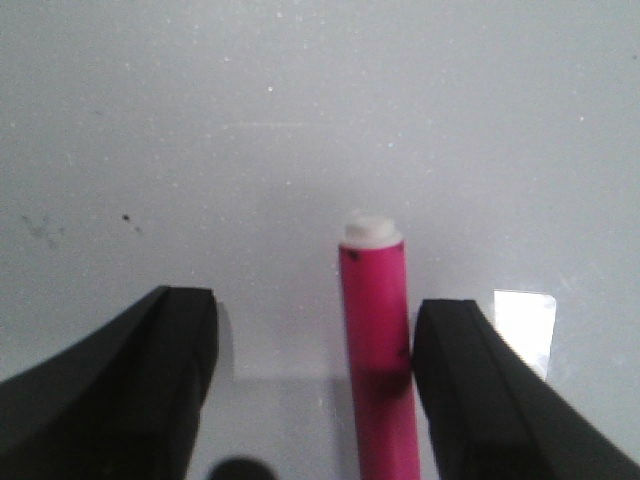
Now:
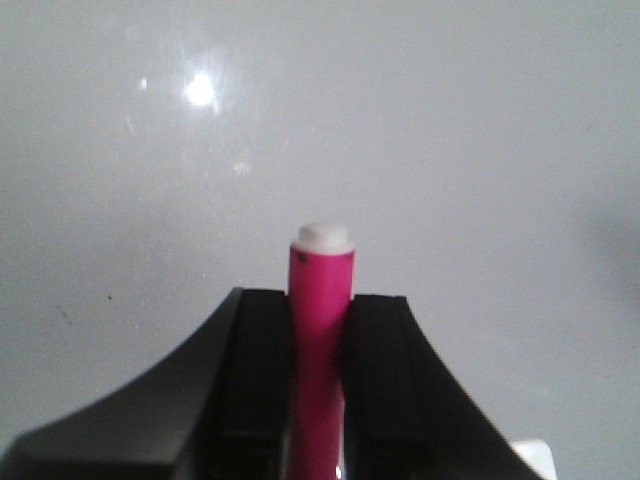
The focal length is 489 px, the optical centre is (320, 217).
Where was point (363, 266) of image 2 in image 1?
[624, 241]
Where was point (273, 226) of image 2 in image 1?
[469, 132]
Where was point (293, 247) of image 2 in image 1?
moved
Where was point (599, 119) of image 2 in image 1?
out of view
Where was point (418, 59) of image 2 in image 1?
out of view
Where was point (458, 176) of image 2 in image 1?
out of view
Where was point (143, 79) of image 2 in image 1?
out of view
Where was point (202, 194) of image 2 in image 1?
[339, 38]
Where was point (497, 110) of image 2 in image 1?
out of view
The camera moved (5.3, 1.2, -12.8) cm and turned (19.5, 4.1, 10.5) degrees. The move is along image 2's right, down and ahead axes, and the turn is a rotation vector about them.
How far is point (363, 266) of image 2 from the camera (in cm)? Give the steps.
Same point in image 1: (624, 241)
Lens distortion: small
Corrected for the turn = (624, 241) rotated by (-19.5, -4.1, -10.5) degrees = (608, 356)
Parallax in x = 608 - 363 = 245 px
Pixels from centre = 608 - 320 = 288 px
Depth = (focal length * move right - pixels from centre * move ahead) / parallax = (489 * 5.3 - 288 * (-12.8)) / 245 = (2591.7 - (-3686.4)) / 245 = 6278.1 / 245 = 25.6 cm
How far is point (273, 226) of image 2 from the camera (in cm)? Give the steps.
Same point in image 1: (469, 132)
Lens distortion: small
Corrected for the turn = (469, 132) rotated by (-19.5, -4.1, -10.5) degrees = (428, 277)
Parallax in x = 428 - 273 = 155 px
Pixels from centre = 428 - 320 = 108 px
Depth = (focal length * move right - pixels from centre * move ahead) / parallax = (489 * 5.3 - 108 * (-12.8)) / 155 = (2591.7 - (-1382.4)) / 155 = 3974.1 / 155 = 25.6 cm
